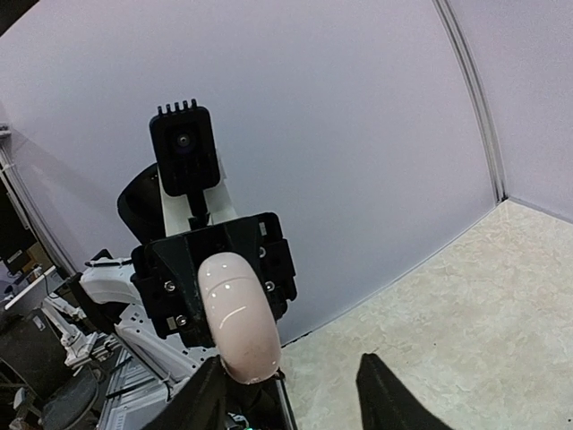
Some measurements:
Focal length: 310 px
The spot at x=335, y=107 lies at roughly 57 centimetres from the camera.
From where the picture was taken, the spot at x=344, y=199 is about 63 centimetres away.
The spot at x=147, y=193 and the spot at x=502, y=21 differ in depth, and the closer of them is the spot at x=147, y=193.
The distance separating the spot at x=502, y=21 and the spot at x=222, y=244 is roughly 67 centimetres.
The camera's distance to the spot at x=218, y=21 comes out to 48 centimetres.
The spot at x=55, y=88 is farther from the camera than the spot at x=222, y=244 by 27 centimetres.
